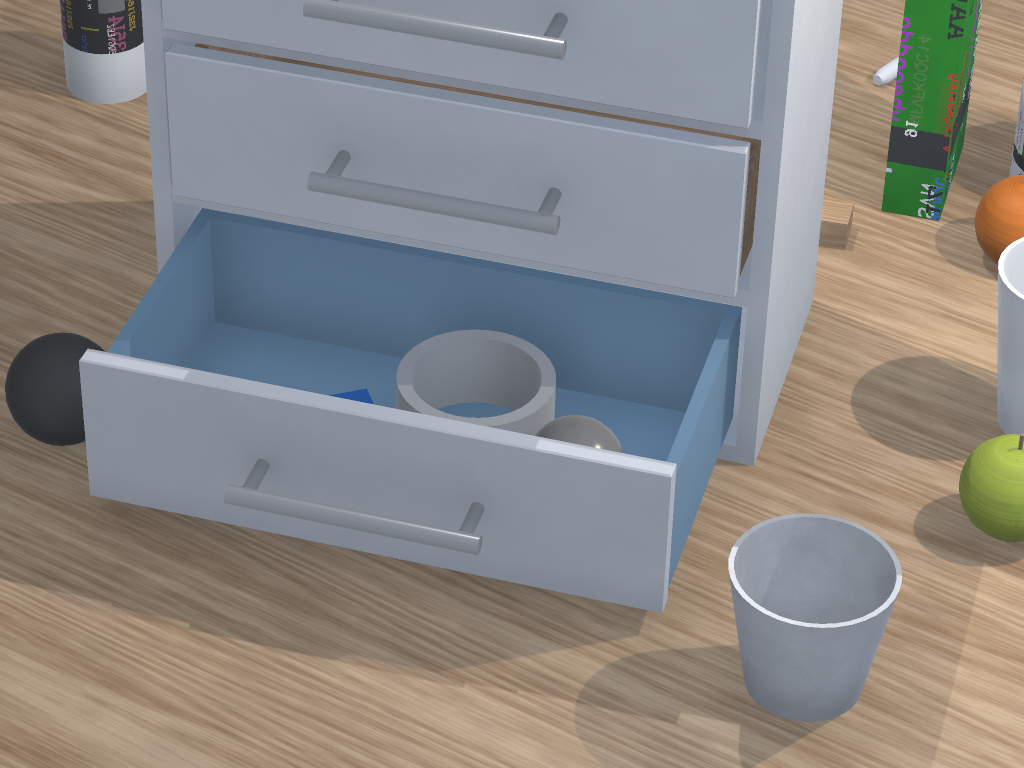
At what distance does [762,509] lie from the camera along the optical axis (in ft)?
5.798

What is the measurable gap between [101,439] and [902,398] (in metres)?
0.490

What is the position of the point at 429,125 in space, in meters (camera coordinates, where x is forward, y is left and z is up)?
(1.705, 0.046, 0.145)

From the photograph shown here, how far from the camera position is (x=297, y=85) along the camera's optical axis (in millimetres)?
1714

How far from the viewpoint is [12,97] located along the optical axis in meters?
2.103

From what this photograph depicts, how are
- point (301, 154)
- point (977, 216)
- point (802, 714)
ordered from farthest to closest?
point (977, 216) → point (301, 154) → point (802, 714)

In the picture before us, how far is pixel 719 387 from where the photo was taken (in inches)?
68.48

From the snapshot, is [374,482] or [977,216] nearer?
[374,482]

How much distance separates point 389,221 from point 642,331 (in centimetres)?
16.4

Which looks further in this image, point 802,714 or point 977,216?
point 977,216

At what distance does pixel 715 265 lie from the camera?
67.19 inches

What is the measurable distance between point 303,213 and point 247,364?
0.122 metres

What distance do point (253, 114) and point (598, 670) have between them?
37.4 cm

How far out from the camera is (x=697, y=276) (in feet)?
5.625

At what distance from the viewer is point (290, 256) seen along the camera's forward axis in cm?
182.9

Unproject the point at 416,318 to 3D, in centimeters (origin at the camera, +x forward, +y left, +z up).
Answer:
(183.0, 5.7, 3.9)

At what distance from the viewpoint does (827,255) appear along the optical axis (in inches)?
77.64
